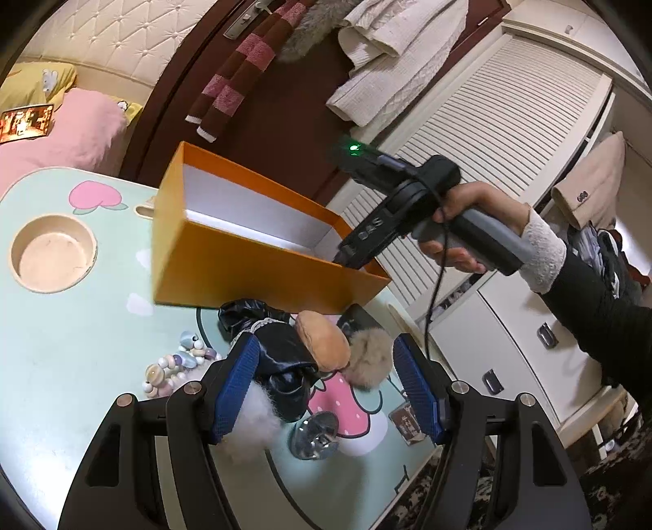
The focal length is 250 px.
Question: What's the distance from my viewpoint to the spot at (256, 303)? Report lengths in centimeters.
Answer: approx. 16.5 centimeters

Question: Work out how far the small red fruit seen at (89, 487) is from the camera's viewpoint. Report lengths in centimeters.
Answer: can't see any small red fruit

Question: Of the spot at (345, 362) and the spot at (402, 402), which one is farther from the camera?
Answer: the spot at (402, 402)

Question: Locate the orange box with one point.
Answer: (260, 274)

